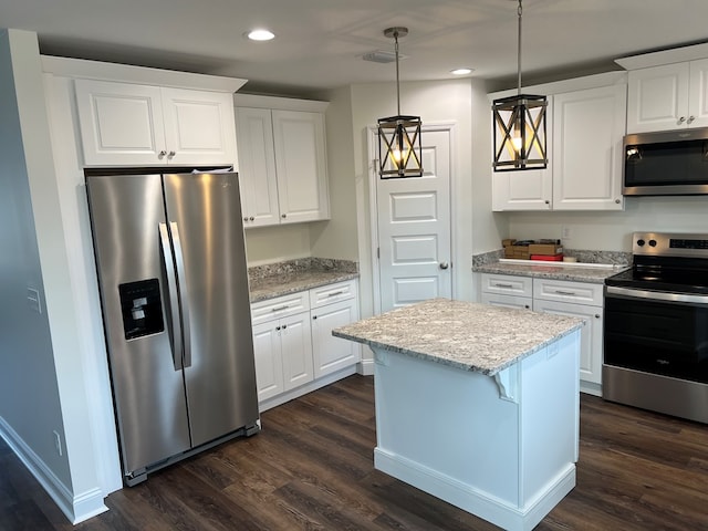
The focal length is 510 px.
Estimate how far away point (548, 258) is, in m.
4.312
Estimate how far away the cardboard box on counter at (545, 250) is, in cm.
434.4
